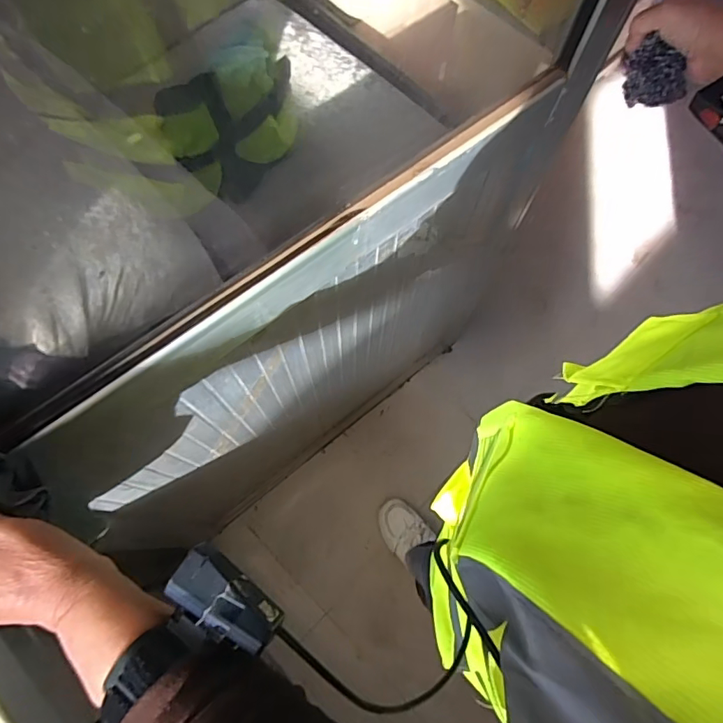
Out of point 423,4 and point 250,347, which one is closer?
point 250,347

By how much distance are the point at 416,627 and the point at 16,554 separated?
1076mm

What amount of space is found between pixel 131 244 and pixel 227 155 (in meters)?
0.546

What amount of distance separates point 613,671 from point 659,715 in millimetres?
16

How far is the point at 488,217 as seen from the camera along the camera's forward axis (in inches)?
29.58

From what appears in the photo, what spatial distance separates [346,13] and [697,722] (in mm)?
2107

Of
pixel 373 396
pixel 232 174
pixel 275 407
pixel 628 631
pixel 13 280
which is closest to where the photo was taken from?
pixel 628 631

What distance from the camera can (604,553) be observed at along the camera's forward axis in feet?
0.606

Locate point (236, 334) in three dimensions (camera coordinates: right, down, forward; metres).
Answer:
(-0.123, -0.026, 0.478)

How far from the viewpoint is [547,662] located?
0.167 meters

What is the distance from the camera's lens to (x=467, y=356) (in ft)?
4.611

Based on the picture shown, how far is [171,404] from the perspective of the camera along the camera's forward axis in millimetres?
519

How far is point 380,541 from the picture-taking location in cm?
122.8

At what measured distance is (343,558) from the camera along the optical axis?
120.3 centimetres

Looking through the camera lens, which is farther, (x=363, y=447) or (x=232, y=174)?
(x=363, y=447)

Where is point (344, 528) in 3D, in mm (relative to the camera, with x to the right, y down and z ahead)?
(-43, 422, 1230)

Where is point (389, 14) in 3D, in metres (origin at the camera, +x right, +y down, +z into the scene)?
(0.097, -1.219, 1.710)

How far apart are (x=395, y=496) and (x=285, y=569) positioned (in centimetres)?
33.0

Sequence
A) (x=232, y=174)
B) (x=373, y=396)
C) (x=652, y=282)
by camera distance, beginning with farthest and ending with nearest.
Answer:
(x=652, y=282) > (x=373, y=396) > (x=232, y=174)

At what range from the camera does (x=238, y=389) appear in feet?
2.010

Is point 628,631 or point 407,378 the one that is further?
point 407,378

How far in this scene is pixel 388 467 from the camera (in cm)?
131.4

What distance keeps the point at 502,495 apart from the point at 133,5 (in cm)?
182.0
